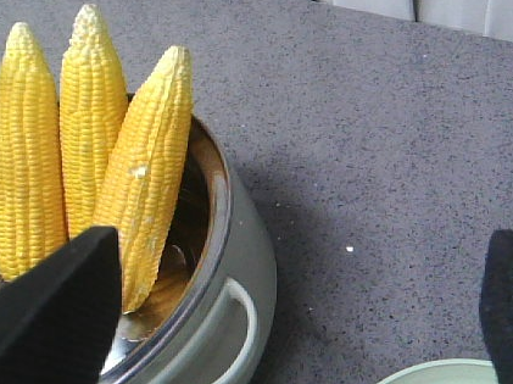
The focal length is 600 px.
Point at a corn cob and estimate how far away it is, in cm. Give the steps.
Pixel: (94, 101)
Opposite edges: (93, 5), (93, 212)
Size in the image = 212 - 5 = 207 px
Real size ≈ 13.9 cm
Distance from the camera = focal length × real size / size in the image = 600 × 13.9 / 207 = 40.3 cm
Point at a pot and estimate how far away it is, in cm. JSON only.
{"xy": [183, 355], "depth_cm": 31.6}
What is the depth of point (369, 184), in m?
0.521
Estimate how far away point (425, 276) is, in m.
0.455
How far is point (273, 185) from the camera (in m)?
0.537
